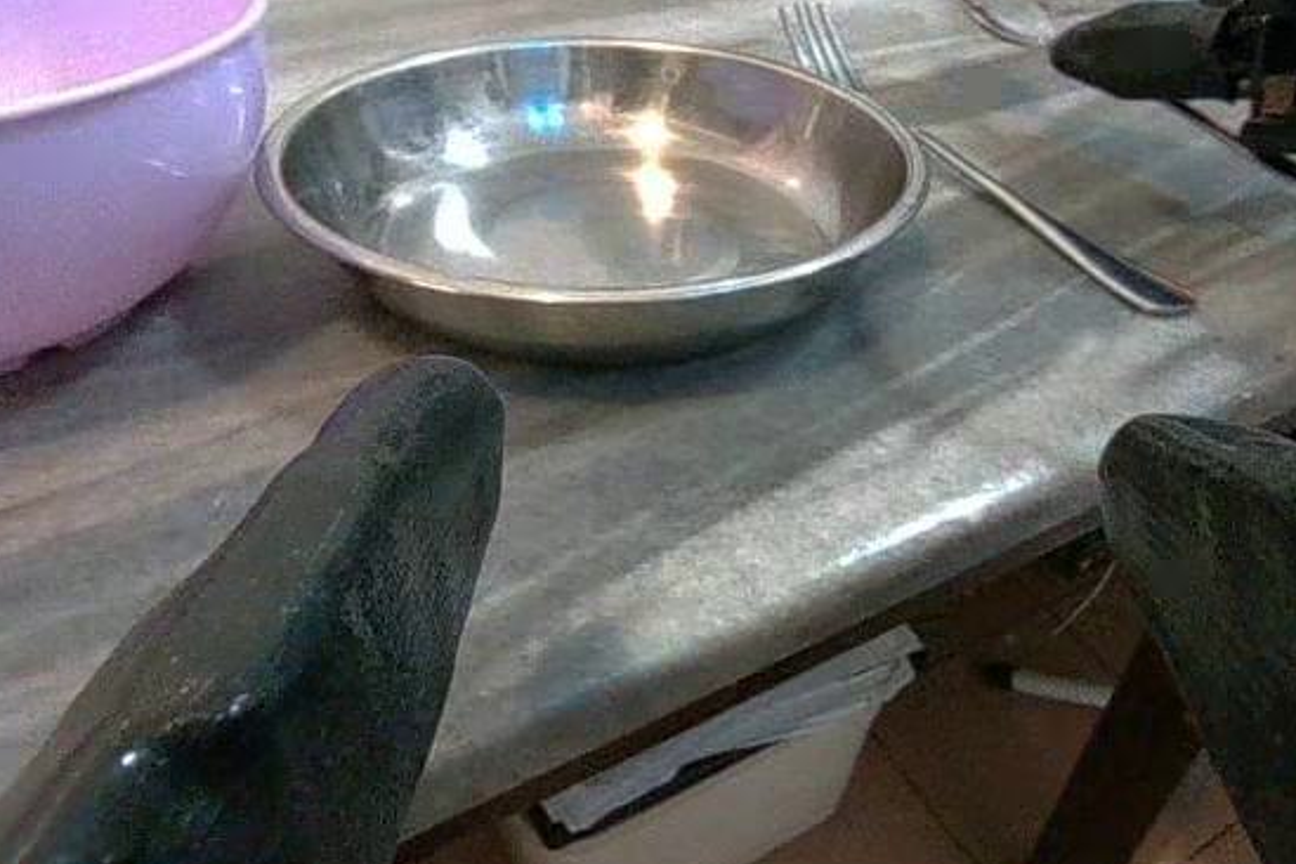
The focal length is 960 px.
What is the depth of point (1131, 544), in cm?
9.7
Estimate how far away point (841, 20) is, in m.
0.435
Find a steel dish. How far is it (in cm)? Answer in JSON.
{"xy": [591, 185], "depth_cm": 26.4}
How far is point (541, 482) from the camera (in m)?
0.176
